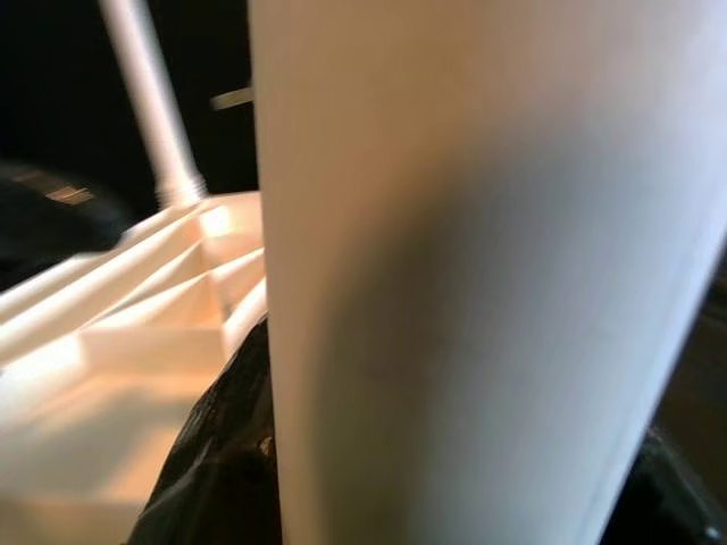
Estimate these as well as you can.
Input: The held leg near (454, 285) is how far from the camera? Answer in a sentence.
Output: The held leg near (454, 285) sits about 2 in away.
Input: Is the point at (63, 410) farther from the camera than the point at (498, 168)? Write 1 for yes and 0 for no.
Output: 1
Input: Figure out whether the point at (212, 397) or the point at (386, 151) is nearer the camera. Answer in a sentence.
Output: The point at (386, 151) is the nearer one.
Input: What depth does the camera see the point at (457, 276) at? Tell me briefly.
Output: Roughly 2 in.
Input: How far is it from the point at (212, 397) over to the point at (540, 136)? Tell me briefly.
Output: Roughly 2 in.
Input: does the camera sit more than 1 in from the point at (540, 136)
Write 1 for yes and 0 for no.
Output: 1
